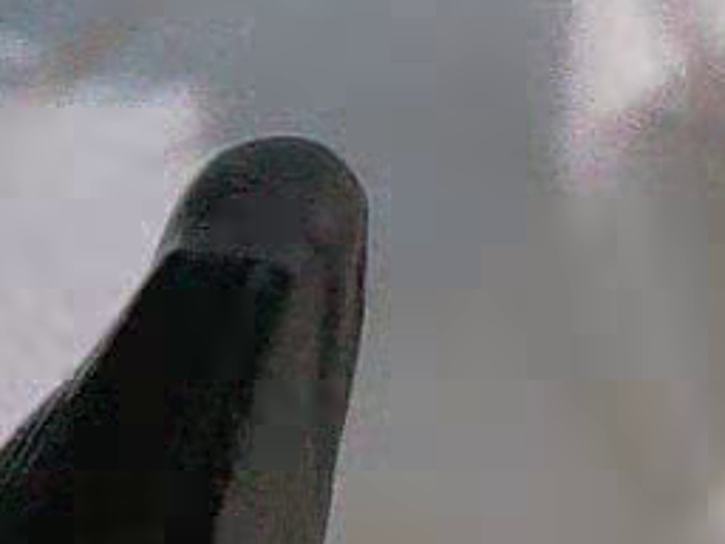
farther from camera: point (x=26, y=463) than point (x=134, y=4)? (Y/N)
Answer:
N.
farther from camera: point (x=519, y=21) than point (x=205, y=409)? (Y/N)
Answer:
Y.
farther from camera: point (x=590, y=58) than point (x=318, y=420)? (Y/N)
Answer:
Y.
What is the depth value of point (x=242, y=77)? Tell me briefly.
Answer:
Around 15.0 centimeters.
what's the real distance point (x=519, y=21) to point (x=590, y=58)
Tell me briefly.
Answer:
approx 1.2 centimeters
